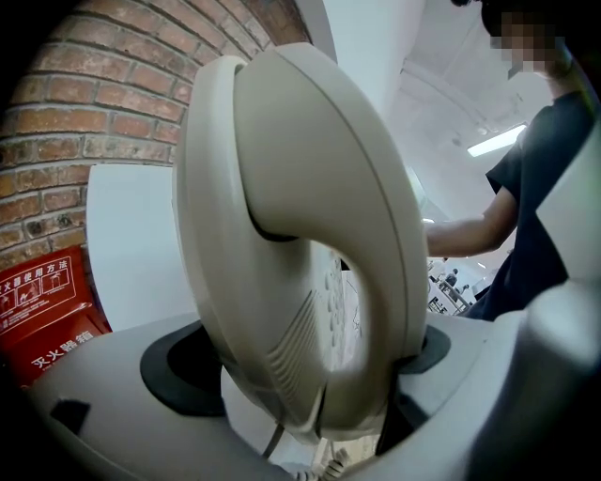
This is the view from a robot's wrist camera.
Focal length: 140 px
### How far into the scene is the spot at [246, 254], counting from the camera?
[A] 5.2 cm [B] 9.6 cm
[A]

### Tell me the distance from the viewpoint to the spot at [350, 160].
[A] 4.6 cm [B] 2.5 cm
[A]

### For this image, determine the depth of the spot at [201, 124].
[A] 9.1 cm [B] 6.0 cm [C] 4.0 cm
[C]

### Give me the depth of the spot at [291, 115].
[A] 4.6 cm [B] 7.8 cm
[A]

